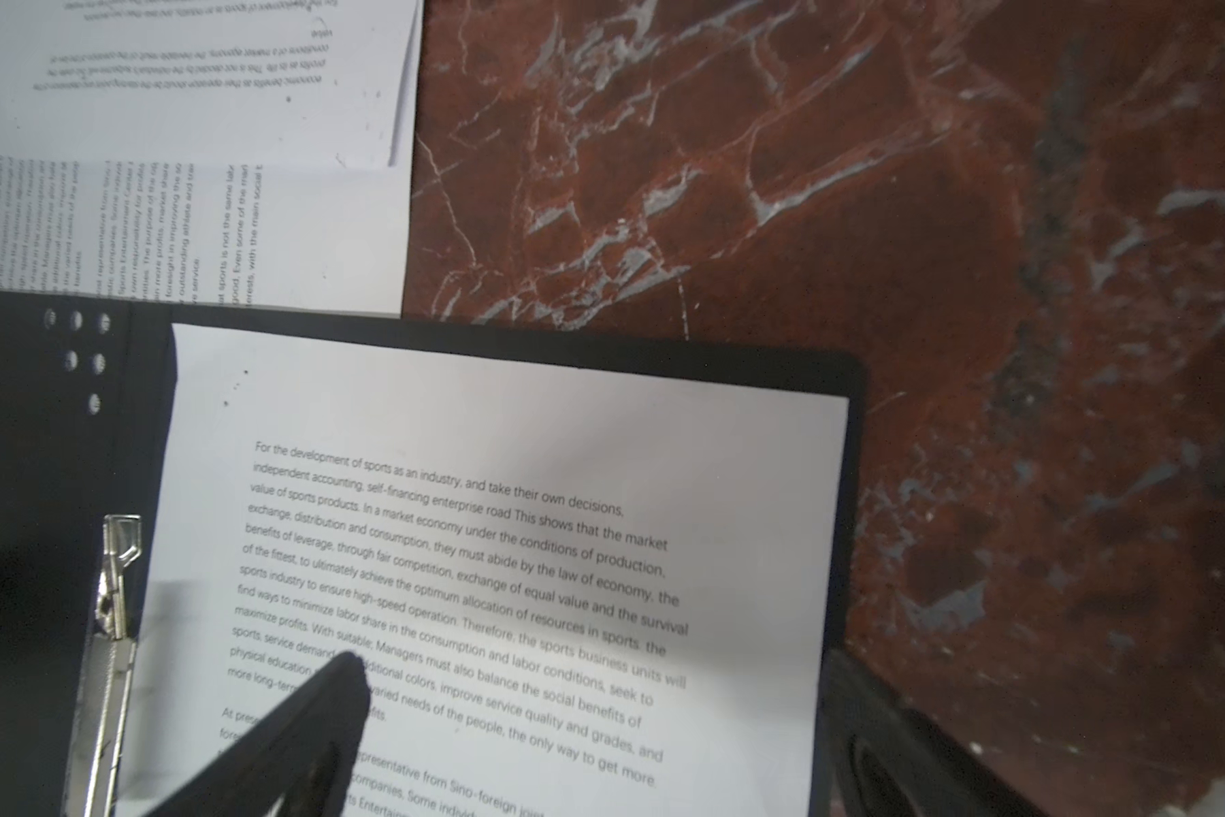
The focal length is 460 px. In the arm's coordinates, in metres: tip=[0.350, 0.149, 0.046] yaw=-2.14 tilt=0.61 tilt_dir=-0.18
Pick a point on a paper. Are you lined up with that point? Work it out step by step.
Paper: at (557, 540)
Spot straight below the gripper: (614, 621)
Error right in the picture ~ -0.016 m
Error up in the picture ~ 0.019 m
Picture right, in the arm's axes = (cos(yaw), sin(yaw)) = (cos(-2.14), sin(-2.14)) = (-0.539, -0.842)
Picture up, in the arm's axes = (-sin(yaw), cos(yaw)) = (0.842, -0.539)
Move = error right * picture right + error up * picture up = -0.016 * (-0.539, -0.842) + 0.019 * (0.842, -0.539) = (0.025, 0.003) m
New position = tip + move = (0.350, 0.149) + (0.025, 0.003) = (0.375, 0.152) m
Length of the move = sqrt(0.025**2 + 0.003**2) = 0.025 m
Lined up (within 0.02 m)? 0.025 >= 0.02, so no
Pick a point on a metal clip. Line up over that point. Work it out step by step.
Metal clip: at (108, 659)
Spot straight below the gripper: (614, 621)
Error right in the picture ~ -0.189 m
Error up in the picture ~ -0.026 m
Picture right, in the arm's axes = (cos(yaw), sin(yaw)) = (cos(-2.14), sin(-2.14)) = (-0.539, -0.842)
Picture up, in the arm's axes = (-sin(yaw), cos(yaw)) = (0.842, -0.539)
Move = error right * picture right + error up * picture up = -0.189 * (-0.539, -0.842) + (-0.026) * (0.842, -0.539) = (0.080, 0.173) m
New position = tip + move = (0.350, 0.149) + (0.080, 0.173) = (0.430, 0.322) m
Length of the move = sqrt(0.080**2 + 0.173**2) = 0.191 m
Lined up already (within 0.02 m)? 0.191 >= 0.02, so no
